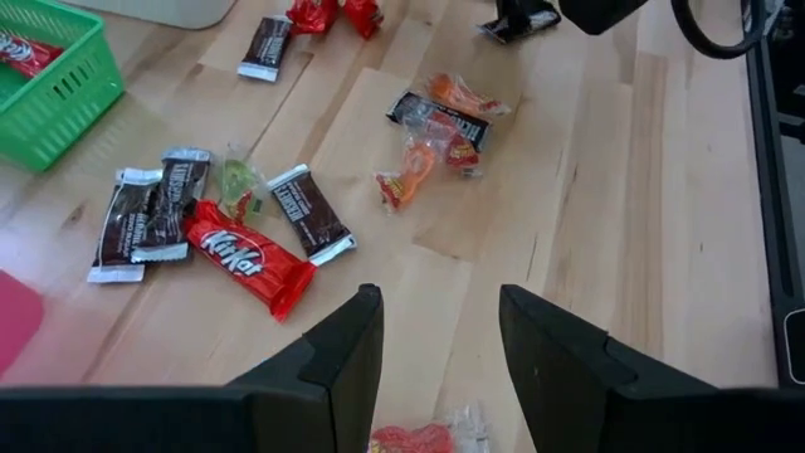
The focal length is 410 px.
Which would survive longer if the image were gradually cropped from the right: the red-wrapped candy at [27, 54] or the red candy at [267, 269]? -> the red-wrapped candy
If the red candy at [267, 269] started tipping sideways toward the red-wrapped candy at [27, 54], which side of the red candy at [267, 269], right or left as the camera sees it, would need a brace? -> left
